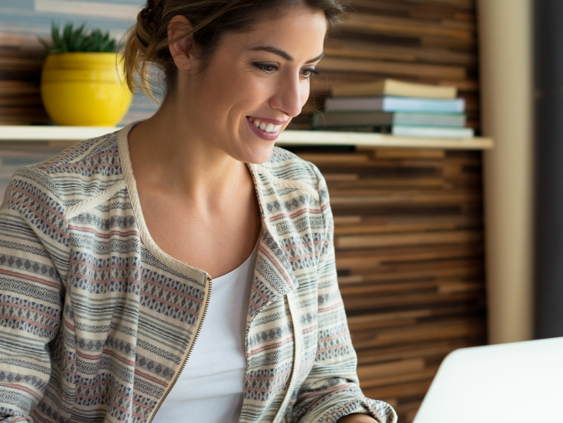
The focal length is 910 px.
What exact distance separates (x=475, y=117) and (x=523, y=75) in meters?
0.27

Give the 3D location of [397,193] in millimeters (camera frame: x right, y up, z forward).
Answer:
(356, 54, 2767)

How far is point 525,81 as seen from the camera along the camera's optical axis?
266cm

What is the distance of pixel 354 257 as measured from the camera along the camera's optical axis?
270 centimetres

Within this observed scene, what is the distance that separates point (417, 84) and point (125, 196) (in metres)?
1.56

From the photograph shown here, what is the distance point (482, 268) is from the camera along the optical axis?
9.62 ft

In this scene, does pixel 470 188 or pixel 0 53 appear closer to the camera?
pixel 0 53

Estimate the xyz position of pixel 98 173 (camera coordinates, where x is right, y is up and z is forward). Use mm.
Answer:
(-260, 55, 1323)

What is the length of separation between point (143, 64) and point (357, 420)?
65cm

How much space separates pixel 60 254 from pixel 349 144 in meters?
1.33

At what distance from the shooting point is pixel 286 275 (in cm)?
138

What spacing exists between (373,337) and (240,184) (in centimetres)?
137

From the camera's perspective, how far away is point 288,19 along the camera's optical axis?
134cm

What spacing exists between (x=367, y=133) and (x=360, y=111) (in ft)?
0.24

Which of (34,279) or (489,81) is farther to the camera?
(489,81)

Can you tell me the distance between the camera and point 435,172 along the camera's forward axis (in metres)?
2.83

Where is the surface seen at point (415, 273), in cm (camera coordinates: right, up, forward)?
(42, -19, 282)

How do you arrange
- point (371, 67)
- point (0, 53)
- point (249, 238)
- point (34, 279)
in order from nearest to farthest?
point (34, 279)
point (249, 238)
point (0, 53)
point (371, 67)

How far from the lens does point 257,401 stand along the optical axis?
1.35m

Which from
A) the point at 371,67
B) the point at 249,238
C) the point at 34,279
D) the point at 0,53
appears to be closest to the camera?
the point at 34,279

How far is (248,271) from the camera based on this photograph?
1.41 meters

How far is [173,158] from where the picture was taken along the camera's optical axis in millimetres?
1412

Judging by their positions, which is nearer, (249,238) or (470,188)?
(249,238)
